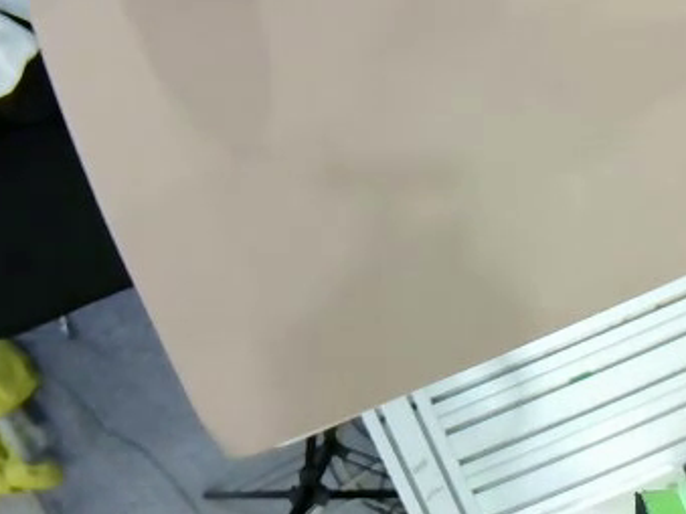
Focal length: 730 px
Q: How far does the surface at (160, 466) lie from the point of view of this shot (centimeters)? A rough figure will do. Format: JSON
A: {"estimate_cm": 148}
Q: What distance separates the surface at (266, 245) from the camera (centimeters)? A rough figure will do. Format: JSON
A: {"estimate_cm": 47}
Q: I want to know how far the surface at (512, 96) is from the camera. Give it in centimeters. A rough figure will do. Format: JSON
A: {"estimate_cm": 44}
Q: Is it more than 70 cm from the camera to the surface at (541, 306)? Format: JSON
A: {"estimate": false}
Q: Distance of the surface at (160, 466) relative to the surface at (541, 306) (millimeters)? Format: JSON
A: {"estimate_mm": 1224}
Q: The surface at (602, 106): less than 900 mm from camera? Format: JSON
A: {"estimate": true}
